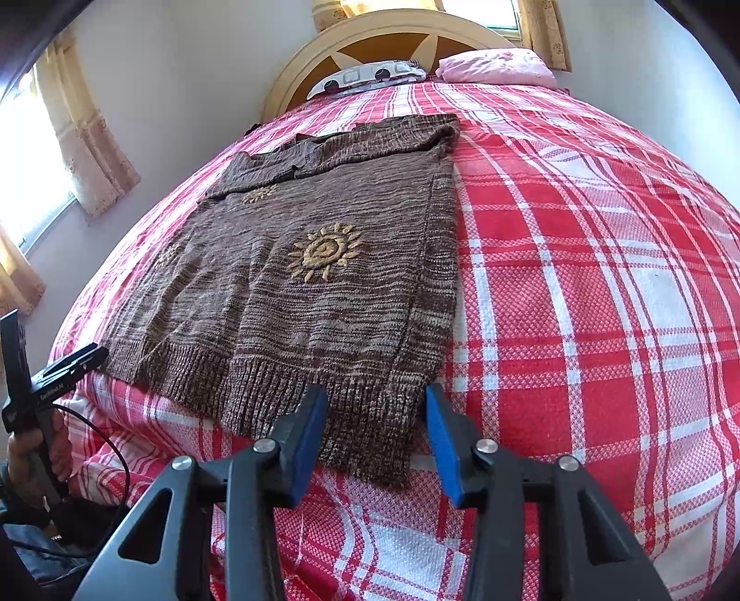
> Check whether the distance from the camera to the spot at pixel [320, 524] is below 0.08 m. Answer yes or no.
no
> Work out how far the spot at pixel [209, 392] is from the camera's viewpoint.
15.5 cm
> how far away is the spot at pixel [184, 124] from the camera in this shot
136.9 cm
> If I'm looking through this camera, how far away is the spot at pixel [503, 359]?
12.0 cm
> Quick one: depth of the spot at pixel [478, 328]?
13.1 cm
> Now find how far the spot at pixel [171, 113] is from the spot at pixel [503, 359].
236.8 cm
